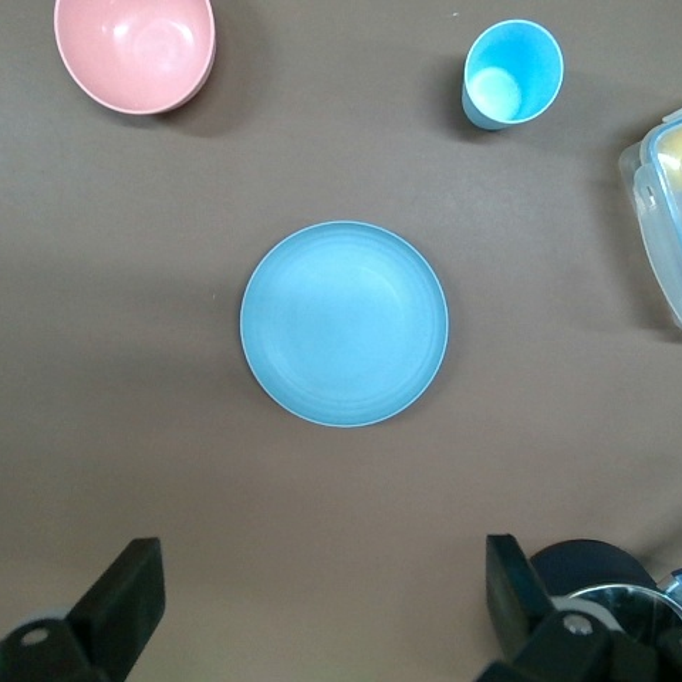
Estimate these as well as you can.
[request] Does the blue plate measure wider than 10 cm across?
[reply] yep
[request] Please tell me the depth of the blue plate as seen from the camera. Use a full sentence.
[reply] The range from the camera to the blue plate is 54.2 cm.
